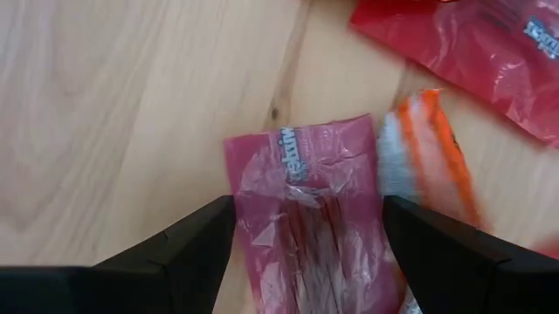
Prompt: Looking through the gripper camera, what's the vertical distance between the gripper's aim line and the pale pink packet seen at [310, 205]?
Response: 0.005 m up

